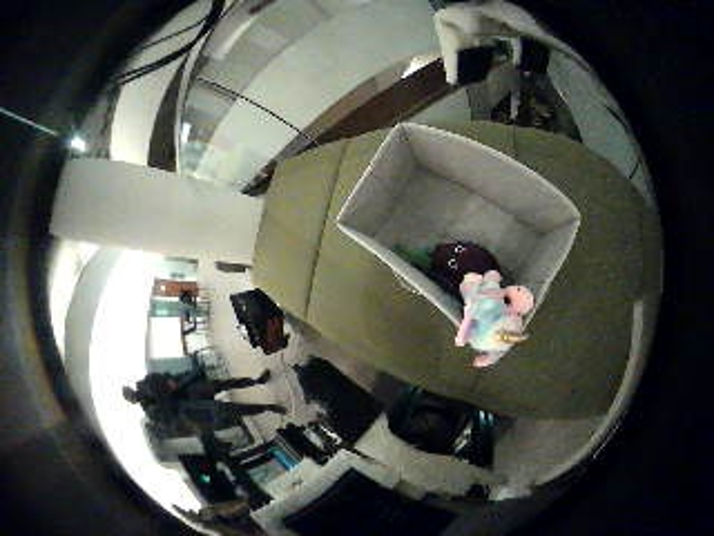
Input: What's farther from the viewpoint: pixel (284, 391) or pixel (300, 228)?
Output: I'd go with pixel (284, 391).
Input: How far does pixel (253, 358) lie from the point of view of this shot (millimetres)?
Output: Looks like 1808 mm.
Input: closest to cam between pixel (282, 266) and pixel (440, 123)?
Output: Pixel (440, 123) is nearer.
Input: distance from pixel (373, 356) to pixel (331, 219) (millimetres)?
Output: That's roughly 451 mm.
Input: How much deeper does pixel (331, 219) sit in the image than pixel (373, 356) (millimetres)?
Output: Pixel (331, 219) is farther by 138 mm.
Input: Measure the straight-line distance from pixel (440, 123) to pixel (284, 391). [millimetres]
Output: approx 2199 mm
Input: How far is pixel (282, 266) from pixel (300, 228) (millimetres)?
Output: 190 mm or so.
